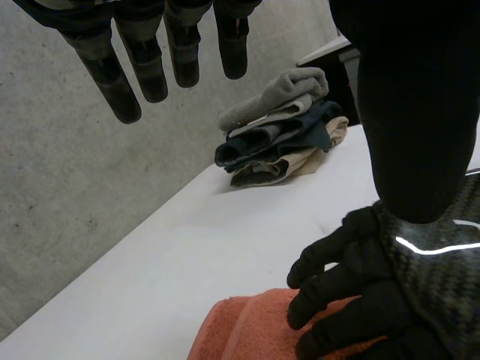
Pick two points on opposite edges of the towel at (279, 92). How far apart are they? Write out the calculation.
Real size ≈ 21.9 cm
Edge pixels: (224, 112), (324, 77)
Size in the image = √((324 − 224)² + (112 − 77)²) = 106 px
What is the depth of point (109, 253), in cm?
64.6
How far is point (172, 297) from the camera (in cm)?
39.3
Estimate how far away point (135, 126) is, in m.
0.77
